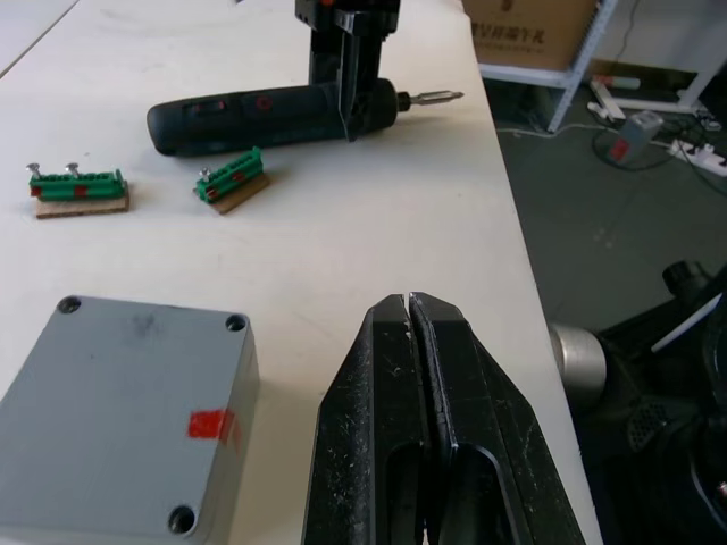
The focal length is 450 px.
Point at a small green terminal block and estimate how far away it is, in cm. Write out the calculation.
Location: (220, 182)
Opposite edges: (197, 192), (260, 155)
Size in pixels = √((260 - 197)² + (192 - 155)²) = 73 px
Real size ≈ 4.7 cm
Depth = focal length · real size / size in pixels = 450 · 4.7 / 73 = 29.0 cm
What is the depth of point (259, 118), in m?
0.292
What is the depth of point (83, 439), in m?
0.138
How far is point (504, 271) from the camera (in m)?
0.275
